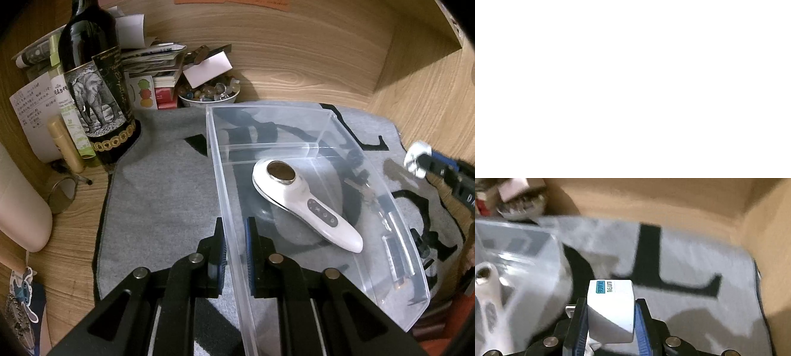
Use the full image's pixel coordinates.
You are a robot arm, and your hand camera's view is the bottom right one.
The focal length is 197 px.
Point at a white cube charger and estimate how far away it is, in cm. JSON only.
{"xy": [611, 314], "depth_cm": 11.4}
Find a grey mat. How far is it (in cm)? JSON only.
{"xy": [694, 269], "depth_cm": 29.2}
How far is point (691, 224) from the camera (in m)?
0.387
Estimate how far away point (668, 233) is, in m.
0.347
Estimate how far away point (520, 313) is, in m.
0.228
